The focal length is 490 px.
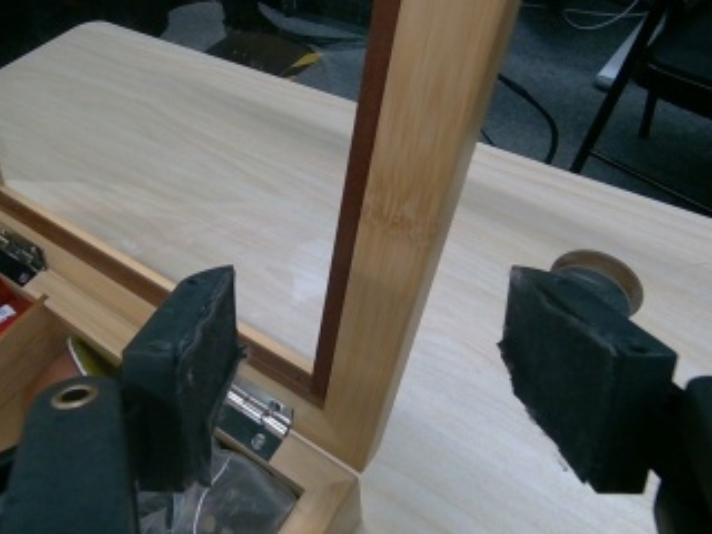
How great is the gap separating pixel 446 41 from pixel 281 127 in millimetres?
53

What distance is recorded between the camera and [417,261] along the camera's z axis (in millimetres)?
110

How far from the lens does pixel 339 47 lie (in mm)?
104

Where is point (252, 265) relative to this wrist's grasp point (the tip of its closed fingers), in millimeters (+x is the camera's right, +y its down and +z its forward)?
(-35, -7, 40)

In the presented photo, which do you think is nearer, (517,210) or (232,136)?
(232,136)

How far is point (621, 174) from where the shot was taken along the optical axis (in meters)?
1.227

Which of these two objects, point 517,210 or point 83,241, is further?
point 517,210

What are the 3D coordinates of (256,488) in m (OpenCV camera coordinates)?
(-0.033, 0.073, 0.156)

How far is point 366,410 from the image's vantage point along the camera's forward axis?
14.2 cm

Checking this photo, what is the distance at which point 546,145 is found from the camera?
1.308m

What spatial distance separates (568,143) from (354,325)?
4.434ft

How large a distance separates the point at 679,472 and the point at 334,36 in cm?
9.7

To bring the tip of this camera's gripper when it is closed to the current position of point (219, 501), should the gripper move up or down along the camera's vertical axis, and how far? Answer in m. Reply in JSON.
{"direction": "down", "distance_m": 0.070}

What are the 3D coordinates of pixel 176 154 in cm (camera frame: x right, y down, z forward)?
(-5.7, -3.5, 14.9)

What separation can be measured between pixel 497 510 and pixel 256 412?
0.121 m

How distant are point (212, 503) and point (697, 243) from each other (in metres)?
0.306

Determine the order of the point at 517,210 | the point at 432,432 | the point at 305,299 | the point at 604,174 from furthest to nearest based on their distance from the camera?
the point at 604,174
the point at 517,210
the point at 432,432
the point at 305,299

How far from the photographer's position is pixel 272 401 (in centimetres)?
16.4

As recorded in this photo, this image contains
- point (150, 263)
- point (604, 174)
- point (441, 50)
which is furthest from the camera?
point (604, 174)

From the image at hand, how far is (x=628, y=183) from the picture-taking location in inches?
47.62

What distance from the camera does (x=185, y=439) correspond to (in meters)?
0.067

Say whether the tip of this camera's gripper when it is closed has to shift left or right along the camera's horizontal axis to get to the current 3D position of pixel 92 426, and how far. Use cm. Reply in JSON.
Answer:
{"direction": "left", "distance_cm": 3.4}

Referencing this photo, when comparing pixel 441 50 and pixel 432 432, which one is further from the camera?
pixel 432 432

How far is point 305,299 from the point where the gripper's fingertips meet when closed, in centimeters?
4.0

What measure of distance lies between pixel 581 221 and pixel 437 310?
117mm

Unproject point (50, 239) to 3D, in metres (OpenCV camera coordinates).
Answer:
(-0.130, -0.012, 0.198)

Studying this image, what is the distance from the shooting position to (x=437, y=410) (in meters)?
0.242
